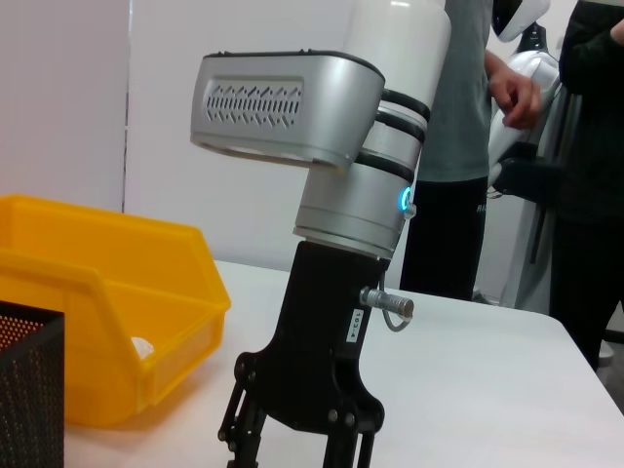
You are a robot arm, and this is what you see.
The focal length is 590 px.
Seen from the camera, the trash can located at (108,293) lies at a depth of fifteen inches.
Pixel (303,175) lies at roughly thirty-two inches from the camera.
Pixel (15,403) and pixel (88,343) differ in depth, and the closer of them is pixel (15,403).
From the lens, pixel (582,366) is about twenty-four inches away.
The vector from the trash can located at (108,293) to pixel (224,366) has a length of seven inches.
The z-distance from the camera to pixel (122,179) is thirty-three inches.
